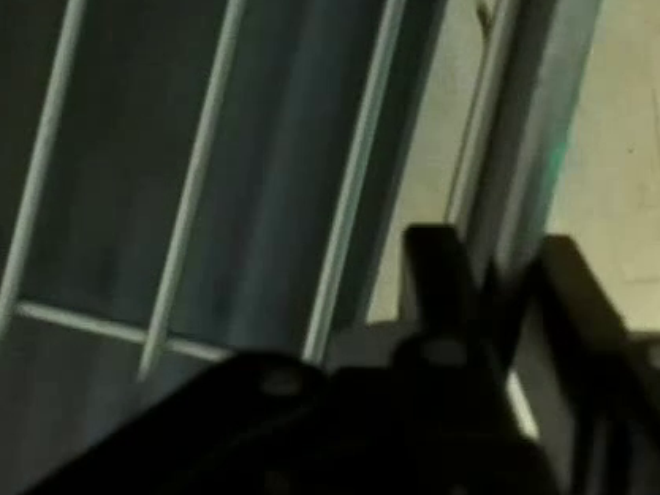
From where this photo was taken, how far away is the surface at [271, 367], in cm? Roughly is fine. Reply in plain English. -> The range from the camera to the surface at [271, 367] is 12 cm.
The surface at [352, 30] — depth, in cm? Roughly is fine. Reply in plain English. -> From where the picture was taken, the surface at [352, 30] is about 22 cm away.
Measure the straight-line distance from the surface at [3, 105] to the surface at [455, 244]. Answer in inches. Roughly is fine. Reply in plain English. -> The surface at [3, 105] and the surface at [455, 244] sit about 4 in from each other.
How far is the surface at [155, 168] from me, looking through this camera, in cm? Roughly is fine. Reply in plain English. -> In camera coordinates, the surface at [155, 168] has a depth of 22 cm.
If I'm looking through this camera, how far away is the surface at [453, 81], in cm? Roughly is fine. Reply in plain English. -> The surface at [453, 81] sits 25 cm from the camera.
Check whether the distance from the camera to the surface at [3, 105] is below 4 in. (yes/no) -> no
